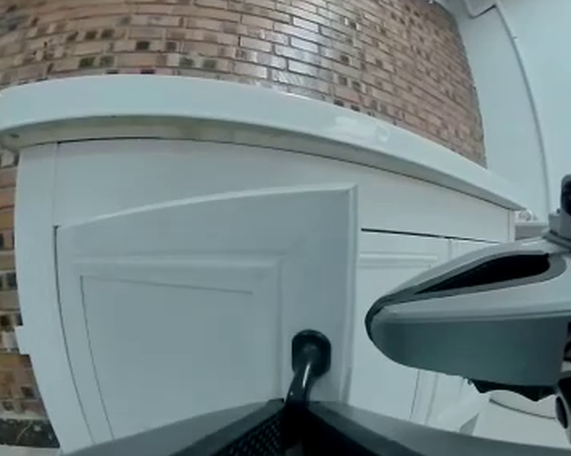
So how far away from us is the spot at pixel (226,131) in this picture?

0.253 m

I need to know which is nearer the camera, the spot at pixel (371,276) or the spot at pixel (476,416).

The spot at pixel (371,276)

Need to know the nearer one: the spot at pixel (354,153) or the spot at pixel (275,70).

The spot at pixel (354,153)

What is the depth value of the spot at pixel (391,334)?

0.083 m

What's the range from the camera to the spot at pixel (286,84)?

0.842 m

